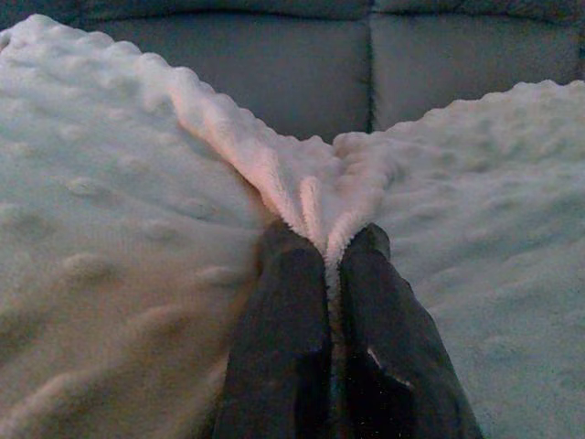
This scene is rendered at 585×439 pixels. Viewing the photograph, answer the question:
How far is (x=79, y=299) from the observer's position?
0.220 ft

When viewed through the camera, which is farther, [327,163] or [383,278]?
[327,163]

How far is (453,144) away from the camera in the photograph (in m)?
0.173

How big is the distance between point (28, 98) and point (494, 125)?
19.6cm

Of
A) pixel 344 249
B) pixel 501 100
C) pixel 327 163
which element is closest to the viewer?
pixel 344 249

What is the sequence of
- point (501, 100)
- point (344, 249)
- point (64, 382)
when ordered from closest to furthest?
point (64, 382) < point (344, 249) < point (501, 100)

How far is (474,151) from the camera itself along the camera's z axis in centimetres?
17.0

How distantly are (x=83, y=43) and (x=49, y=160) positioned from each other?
3.58 inches

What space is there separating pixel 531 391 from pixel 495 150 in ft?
0.412

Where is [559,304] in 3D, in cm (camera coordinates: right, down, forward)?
(6.5, 2.1, 9.0)

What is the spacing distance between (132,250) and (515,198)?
0.401 feet

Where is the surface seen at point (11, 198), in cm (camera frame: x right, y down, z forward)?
(-5.9, -0.4, 7.6)

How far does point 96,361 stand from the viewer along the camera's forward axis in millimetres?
63

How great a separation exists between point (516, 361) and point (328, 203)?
55 millimetres

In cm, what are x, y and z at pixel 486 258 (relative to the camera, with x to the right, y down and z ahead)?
(5.5, 1.1, 10.6)

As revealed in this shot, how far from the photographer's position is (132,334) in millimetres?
67

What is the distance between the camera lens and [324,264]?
0.077m

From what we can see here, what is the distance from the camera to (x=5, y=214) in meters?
0.072

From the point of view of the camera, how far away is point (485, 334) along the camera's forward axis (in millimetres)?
83

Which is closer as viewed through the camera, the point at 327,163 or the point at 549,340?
the point at 549,340

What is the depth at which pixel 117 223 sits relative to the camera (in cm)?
8.3

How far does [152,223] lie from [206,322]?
2.8 centimetres

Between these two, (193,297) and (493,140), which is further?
(493,140)
